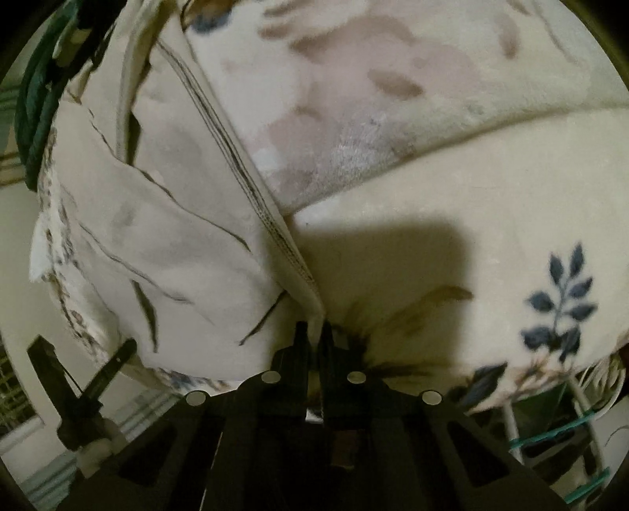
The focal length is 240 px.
Q1. Next: pixel (464, 257) or pixel (254, 326), which is closer to the camera?
A1. Pixel (464, 257)

Q2. Does the blanket near (472, 220) lie beyond 2 inches of the camera? (yes/no)
A2. Yes

Q3. Compare pixel (232, 437) with pixel (360, 379): which one is closer to the camera?
A3. Pixel (232, 437)

Q4. is pixel (497, 162) closer than 5.6 inches to the camera
(yes/no)
A4. Yes

